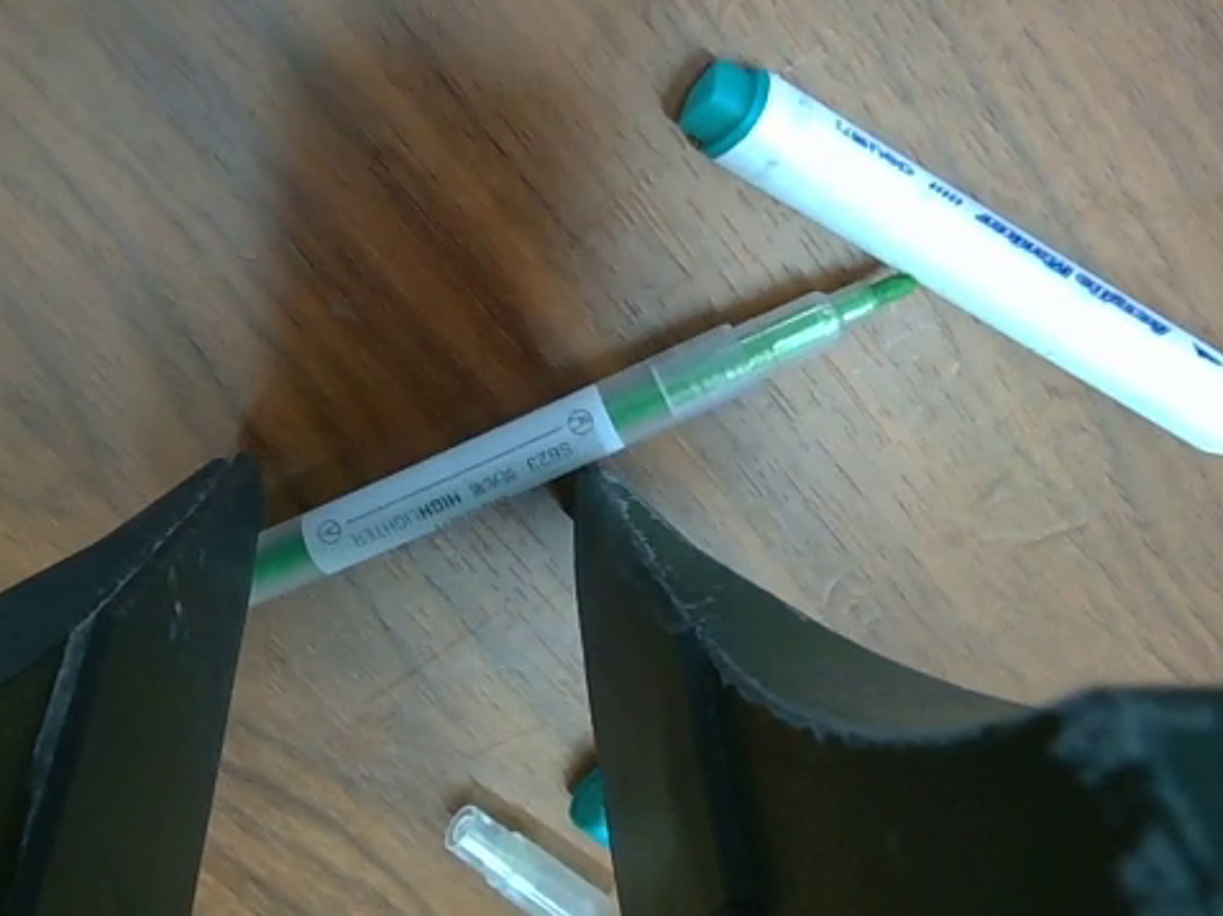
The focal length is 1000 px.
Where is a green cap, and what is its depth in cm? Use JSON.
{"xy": [725, 98], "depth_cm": 12.5}
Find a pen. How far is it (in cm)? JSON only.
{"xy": [686, 379], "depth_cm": 14.0}
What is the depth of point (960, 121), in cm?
13.3
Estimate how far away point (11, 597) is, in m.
0.09
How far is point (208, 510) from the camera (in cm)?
11.9
